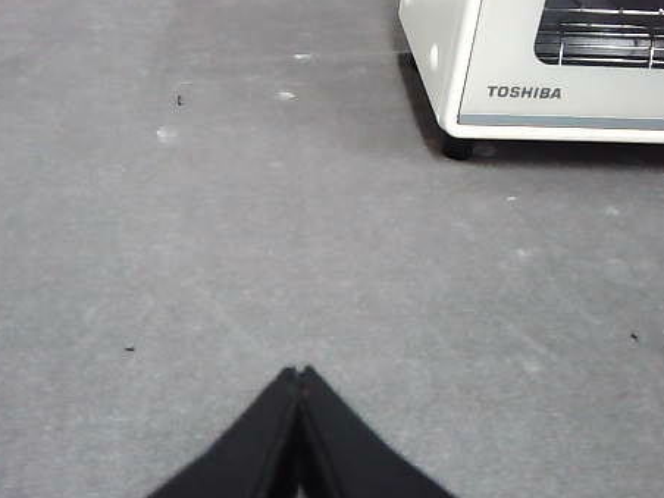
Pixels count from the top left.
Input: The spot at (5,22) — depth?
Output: 55.9 centimetres
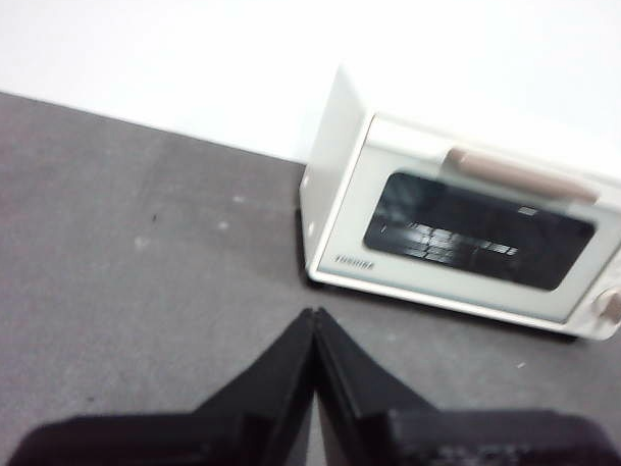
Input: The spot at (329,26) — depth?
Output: 67.9 centimetres
